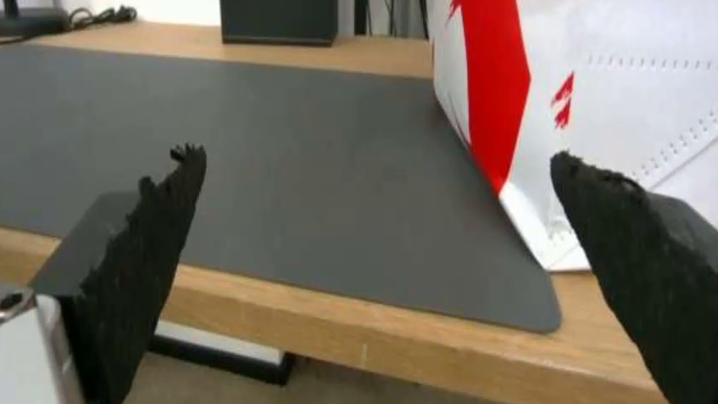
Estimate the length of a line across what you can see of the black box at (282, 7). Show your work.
Real size ≈ 20.5 cm
Endpoints: (220, 7), (336, 7)
Size in pixels = 336 − 220 = 116 px
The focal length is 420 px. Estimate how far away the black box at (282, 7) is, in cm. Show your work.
Distance = focal length × real size ÷ size in pixels = 420 × 20.5 ÷ 116 = 74.2 cm
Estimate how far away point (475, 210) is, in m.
0.31
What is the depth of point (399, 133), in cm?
42.6
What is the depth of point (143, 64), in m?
0.62
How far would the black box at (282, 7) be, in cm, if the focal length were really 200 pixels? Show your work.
Distance = focal length × real size ÷ size in pixels = 200 × 20.5 ÷ 116 = 35.3 cm
